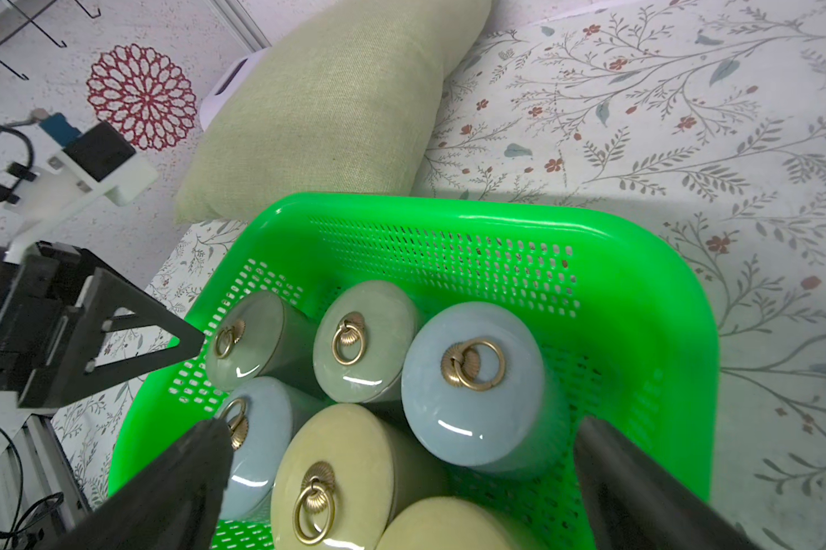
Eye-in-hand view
From where the camera sits, is the beige canister near (448, 535) closer or farther than the blue canister near (267, 410)? Answer: Closer
If the robot picked up the tea canister near (486, 408) and carried it over to the beige canister near (448, 535), would it move up or down in the image? Answer: Down
Which direction, right or left, gets the blue canister near (267, 410) over to the beige canister near (448, 535)? Answer: Right
Horizontally in the image, is the blue canister near (267, 410) on the left or the right of the tea canister near (486, 408)? Answer: Left
If someone slid the blue canister near (267, 410) over to the beige canister near (448, 535), would it travel up or down in the frame? Answer: Down
